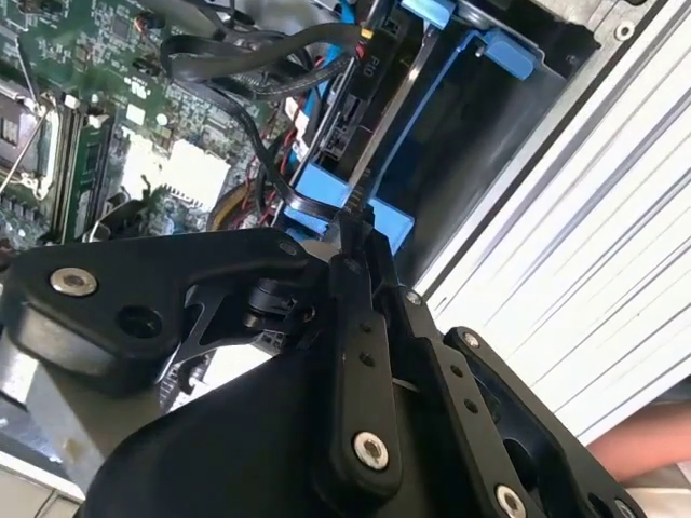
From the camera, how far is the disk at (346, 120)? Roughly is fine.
17 cm.
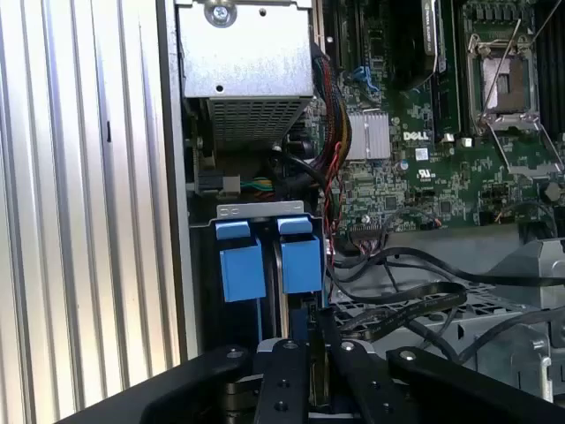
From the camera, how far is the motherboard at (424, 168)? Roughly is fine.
34 cm.
